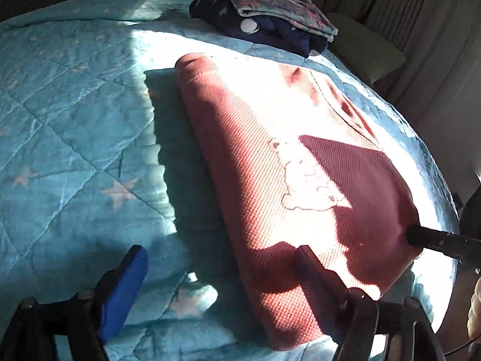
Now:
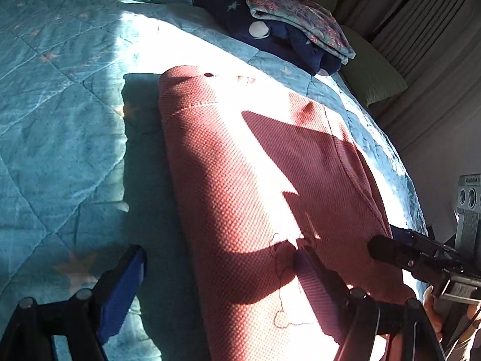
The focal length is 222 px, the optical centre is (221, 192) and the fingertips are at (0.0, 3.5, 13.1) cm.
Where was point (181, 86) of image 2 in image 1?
[192, 64]
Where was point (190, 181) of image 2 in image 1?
[205, 119]
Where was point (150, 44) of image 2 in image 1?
[162, 50]
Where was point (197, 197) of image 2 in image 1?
[212, 129]
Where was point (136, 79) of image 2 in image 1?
[155, 73]
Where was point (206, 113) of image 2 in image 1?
[212, 76]
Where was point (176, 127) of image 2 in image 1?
[191, 88]
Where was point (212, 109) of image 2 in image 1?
[216, 74]
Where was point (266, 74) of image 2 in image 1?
[260, 58]
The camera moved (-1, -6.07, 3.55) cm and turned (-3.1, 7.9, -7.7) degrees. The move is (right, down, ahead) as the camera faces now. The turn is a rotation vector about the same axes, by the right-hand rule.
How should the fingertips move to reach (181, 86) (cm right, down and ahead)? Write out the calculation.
Same point in image 1: (192, 64)
Lens distortion: too large to triangulate
Depth by eye ≈ 13.6 cm
Right of the camera ≈ -2.7 cm
Down from the camera ≈ -7.2 cm
Offset = (right, down, depth) − fingertips = (-2.7, -7.2, 13.6) − (0.0, 3.5, 13.1) = (-2.7, -10.7, 0.5) cm
Between the fingers? no
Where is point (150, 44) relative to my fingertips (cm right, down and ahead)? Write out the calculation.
Same point in image 1: (162, 50)
Lens distortion: too large to triangulate
Depth by eye ≈ 20.9 cm
Right of the camera ≈ -8.3 cm
Down from the camera ≈ -17.4 cm
Offset = (right, down, depth) − fingertips = (-8.3, -17.4, 20.9) − (0.0, 3.5, 13.1) = (-8.3, -20.9, 7.8) cm
Between the fingers? no
